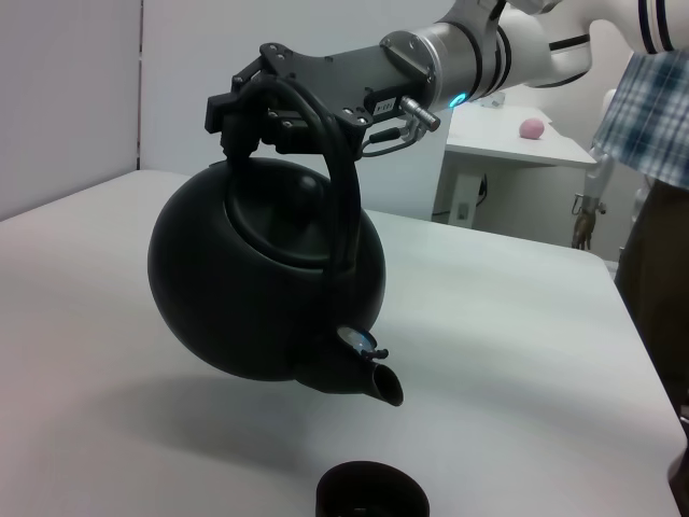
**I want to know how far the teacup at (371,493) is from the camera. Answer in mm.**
Judging by eye, the teacup at (371,493) is 310 mm from the camera.

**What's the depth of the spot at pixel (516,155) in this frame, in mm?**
Along the camera's viewing axis, the spot at pixel (516,155) is 1702 mm out.

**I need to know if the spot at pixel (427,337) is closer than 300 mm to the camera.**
No.

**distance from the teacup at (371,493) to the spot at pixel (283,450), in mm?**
The 3D distance between the teacup at (371,493) and the spot at pixel (283,450) comes to 71 mm.

